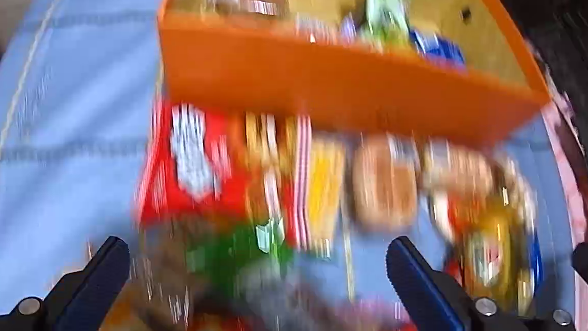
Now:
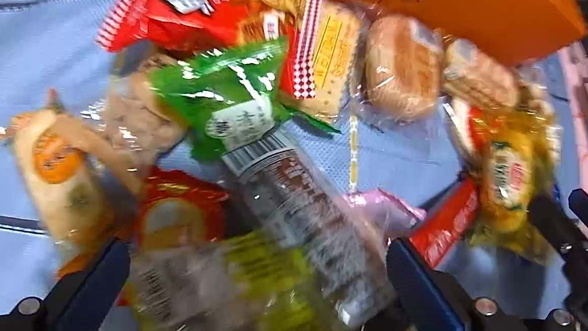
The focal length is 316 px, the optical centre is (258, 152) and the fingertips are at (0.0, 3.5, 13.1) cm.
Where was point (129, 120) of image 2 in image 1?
[165, 276]
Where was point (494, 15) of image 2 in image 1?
[465, 112]
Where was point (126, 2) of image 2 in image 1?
[145, 184]
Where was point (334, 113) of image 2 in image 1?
[330, 238]
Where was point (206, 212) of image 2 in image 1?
out of view
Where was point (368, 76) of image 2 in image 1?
[356, 199]
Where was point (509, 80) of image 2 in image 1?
[484, 167]
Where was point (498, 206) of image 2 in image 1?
[479, 287]
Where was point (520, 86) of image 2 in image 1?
[494, 169]
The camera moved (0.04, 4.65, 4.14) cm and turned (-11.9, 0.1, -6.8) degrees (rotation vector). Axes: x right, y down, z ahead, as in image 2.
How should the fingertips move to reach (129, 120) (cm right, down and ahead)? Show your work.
In image 1: (165, 276)
Lens distortion: too large to triangulate
Depth by eye ≈ 14.3 cm
Right of the camera ≈ -6.2 cm
Down from the camera ≈ -1.6 cm
Offset = (right, down, depth) - fingertips = (-6.2, -1.6, 14.3) - (0.0, 3.5, 13.1) = (-6.2, -5.1, 1.2) cm
Between the fingers? no
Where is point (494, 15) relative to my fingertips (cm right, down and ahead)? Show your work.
In image 1: (465, 112)
Lens distortion: too large to triangulate
Depth by eye ≈ 17.3 cm
Right of the camera ≈ 18.1 cm
Down from the camera ≈ -10.5 cm
Offset = (right, down, depth) - fingertips = (18.1, -10.5, 17.3) - (0.0, 3.5, 13.1) = (18.1, -14.0, 4.2) cm
Between the fingers? no
